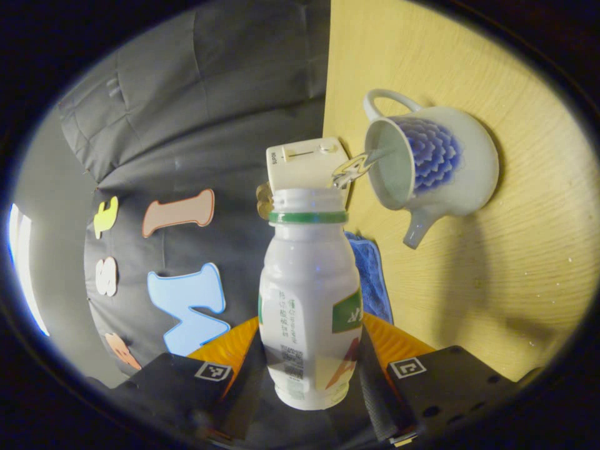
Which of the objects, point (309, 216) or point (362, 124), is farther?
point (362, 124)

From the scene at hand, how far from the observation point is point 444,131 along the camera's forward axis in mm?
81

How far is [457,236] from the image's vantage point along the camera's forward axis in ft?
0.439

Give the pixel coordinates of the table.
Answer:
(517,250)

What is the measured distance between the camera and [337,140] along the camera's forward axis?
371mm

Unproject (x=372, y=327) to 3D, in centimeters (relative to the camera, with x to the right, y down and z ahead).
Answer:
(4.5, 7.3, 10.4)

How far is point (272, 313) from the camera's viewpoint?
3.51 inches

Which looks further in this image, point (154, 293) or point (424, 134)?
point (154, 293)

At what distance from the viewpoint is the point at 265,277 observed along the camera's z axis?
9.4cm

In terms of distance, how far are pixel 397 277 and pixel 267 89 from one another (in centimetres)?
65.8

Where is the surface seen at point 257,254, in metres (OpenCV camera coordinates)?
(-0.120, 0.094, 0.546)

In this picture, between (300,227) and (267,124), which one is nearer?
(300,227)

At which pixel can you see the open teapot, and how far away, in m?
(435,165), 0.084 m

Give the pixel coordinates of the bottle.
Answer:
(307, 294)

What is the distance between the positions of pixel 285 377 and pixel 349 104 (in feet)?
1.394

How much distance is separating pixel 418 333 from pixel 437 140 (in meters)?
0.259

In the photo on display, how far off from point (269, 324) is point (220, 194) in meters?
0.587

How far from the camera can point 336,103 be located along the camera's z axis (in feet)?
1.178

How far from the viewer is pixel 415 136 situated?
8.3 centimetres

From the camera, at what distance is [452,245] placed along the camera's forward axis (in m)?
0.141
